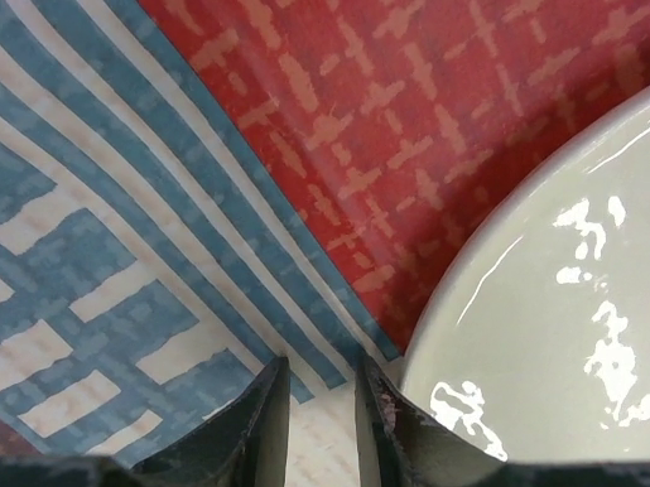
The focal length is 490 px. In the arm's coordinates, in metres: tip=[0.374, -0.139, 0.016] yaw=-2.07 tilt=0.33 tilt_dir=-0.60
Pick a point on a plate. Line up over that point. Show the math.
Plate: at (568, 341)
Spot straight below the gripper: (320, 365)
Offset right in the image ~ 0.071 m
Offset up in the image ~ 0.011 m
Image right, in the arm's axes = (cos(yaw), sin(yaw)) = (cos(-2.07), sin(-2.07)) = (-0.479, -0.878)
Image up, in the arm's axes = (-sin(yaw), cos(yaw)) = (0.878, -0.479)
Move = offset right * image right + offset up * image up = 0.071 * (-0.479, -0.878) + 0.011 * (0.878, -0.479) = (-0.024, -0.068) m
New position = tip + move = (0.374, -0.139) + (-0.024, -0.068) = (0.350, -0.207) m
Length of the move = sqrt((-0.024)**2 + (-0.068)**2) = 0.072 m
Lined up before moving (within 0.02 m)? 0.072 >= 0.02, so no
